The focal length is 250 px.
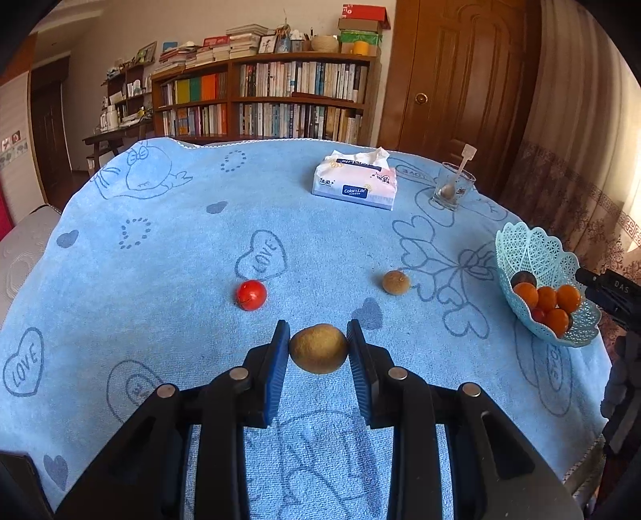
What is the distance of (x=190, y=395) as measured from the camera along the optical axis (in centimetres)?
6.8

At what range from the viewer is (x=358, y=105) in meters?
1.02

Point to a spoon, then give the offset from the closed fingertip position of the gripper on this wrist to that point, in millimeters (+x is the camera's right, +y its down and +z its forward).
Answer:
(452, 188), offset (244, -172, 255)

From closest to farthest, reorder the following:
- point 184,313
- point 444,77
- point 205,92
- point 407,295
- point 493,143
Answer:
point 184,313 < point 407,295 < point 444,77 < point 493,143 < point 205,92

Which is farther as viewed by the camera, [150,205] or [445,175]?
[445,175]

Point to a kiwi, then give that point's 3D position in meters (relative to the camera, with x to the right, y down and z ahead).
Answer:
(318, 349), at (0.000, 0.038, 0.107)

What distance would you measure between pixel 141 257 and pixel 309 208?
9.07 inches

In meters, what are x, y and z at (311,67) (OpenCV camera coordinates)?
(-0.036, -1.022, 0.984)

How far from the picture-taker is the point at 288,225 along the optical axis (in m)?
0.31

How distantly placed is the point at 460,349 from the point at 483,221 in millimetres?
310

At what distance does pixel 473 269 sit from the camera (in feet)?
0.95

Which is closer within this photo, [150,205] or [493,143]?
[150,205]

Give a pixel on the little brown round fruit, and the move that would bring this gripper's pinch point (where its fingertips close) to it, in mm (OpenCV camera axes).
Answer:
(395, 282), offset (76, -16, 104)

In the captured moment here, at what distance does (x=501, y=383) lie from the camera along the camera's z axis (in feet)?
0.56

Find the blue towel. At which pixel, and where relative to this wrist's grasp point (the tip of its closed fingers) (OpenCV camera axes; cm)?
(160, 260), offset (-18.0, -3.9, 11.0)

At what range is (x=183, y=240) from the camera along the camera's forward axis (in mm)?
269

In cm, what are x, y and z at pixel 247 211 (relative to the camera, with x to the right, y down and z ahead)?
(-9.5, -7.2, 31.8)

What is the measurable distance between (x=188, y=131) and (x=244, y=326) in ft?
5.97

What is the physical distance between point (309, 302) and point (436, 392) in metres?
0.17

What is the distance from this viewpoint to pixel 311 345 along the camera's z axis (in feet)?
0.35

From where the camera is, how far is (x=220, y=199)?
340mm

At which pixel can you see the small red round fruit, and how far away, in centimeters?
(251, 295), 20.4 centimeters
